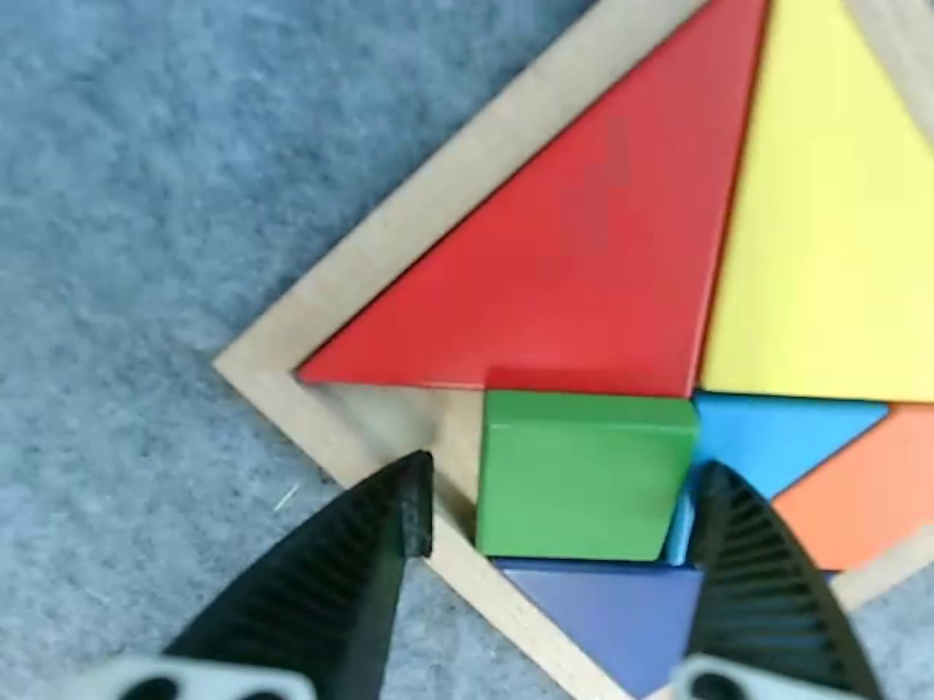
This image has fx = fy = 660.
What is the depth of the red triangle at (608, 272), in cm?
10.9
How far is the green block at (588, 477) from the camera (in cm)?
11.5
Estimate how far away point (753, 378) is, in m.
0.111
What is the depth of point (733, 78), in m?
0.093
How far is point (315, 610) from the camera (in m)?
0.086
